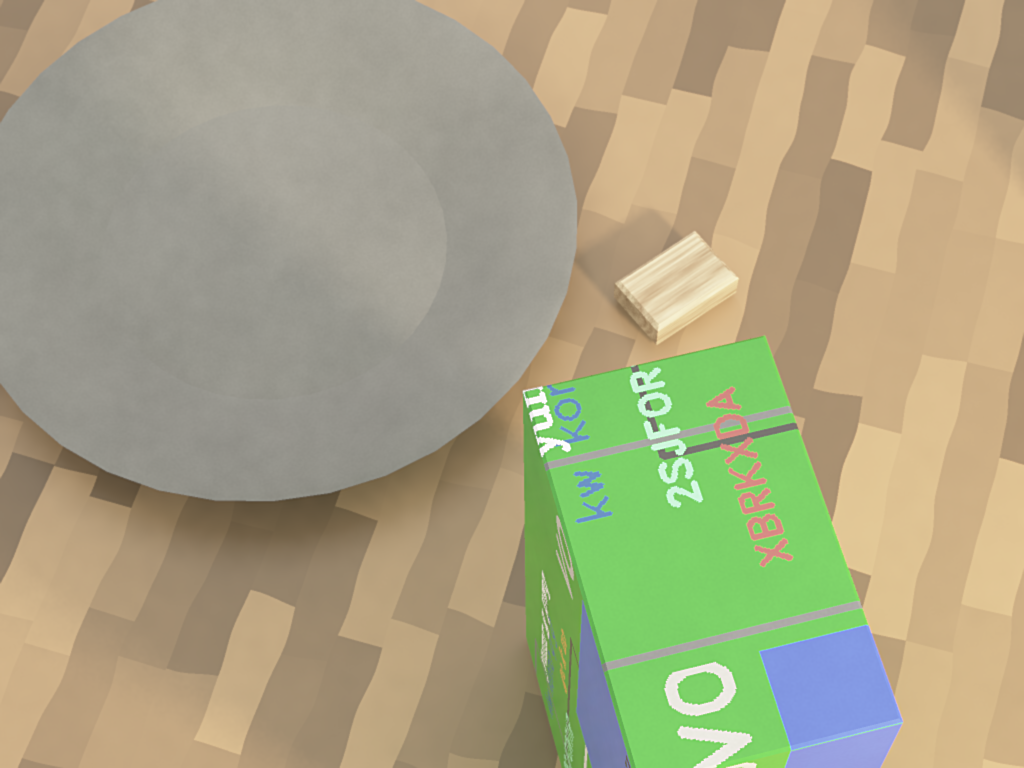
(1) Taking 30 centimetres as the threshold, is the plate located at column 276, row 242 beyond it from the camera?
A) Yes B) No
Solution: A
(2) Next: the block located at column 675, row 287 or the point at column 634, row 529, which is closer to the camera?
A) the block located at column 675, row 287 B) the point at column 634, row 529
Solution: B
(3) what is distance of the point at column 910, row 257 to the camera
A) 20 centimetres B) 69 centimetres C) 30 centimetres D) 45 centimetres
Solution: B
